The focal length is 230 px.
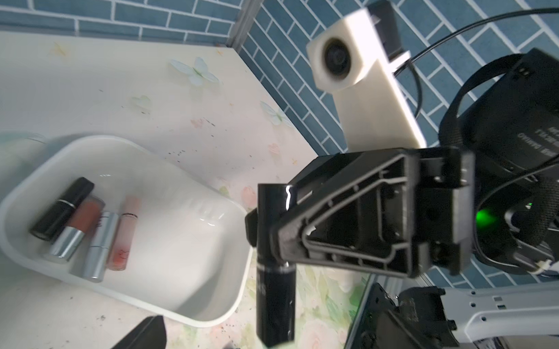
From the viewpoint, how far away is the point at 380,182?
0.114 metres

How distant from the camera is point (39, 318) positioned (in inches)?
8.22

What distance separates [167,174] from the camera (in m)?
0.332

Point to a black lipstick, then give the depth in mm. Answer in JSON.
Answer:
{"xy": [275, 305], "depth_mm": 107}

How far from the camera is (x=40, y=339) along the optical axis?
0.663 feet

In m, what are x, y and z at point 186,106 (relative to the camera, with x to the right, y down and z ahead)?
(-0.195, -0.132, 0.481)

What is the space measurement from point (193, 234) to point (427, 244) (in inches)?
12.00

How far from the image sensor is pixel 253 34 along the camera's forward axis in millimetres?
712

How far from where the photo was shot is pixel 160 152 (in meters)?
0.381

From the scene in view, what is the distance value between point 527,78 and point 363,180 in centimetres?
12.7

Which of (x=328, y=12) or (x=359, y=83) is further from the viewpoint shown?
(x=328, y=12)

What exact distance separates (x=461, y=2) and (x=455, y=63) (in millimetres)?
96

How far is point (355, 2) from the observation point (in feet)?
1.815

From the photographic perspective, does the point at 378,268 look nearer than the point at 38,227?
Yes

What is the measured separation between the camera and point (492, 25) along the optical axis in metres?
0.446

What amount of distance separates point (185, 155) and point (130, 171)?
102 mm

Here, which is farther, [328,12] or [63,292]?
[328,12]

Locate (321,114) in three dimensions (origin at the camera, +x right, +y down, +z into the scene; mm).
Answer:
(118, -158, 678)
